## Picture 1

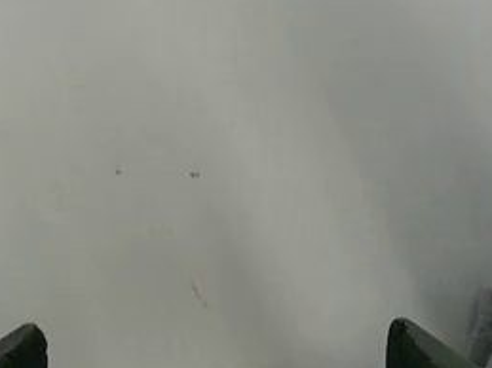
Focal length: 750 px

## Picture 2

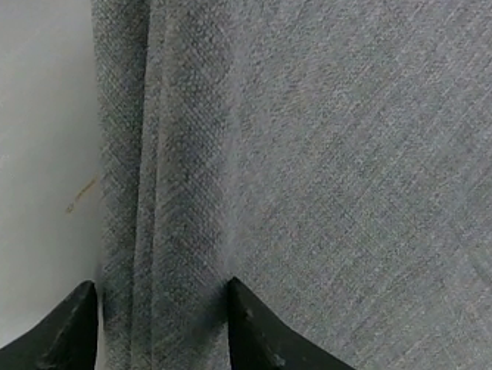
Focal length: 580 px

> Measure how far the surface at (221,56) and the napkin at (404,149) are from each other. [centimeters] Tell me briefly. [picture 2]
approx 6.7 centimeters
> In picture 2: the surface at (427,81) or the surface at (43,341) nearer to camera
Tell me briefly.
Going with the surface at (43,341).
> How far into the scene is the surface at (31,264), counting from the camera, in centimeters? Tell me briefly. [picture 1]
25.4 centimeters or so.
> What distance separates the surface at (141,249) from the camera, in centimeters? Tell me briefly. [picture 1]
27.0 centimeters from the camera.
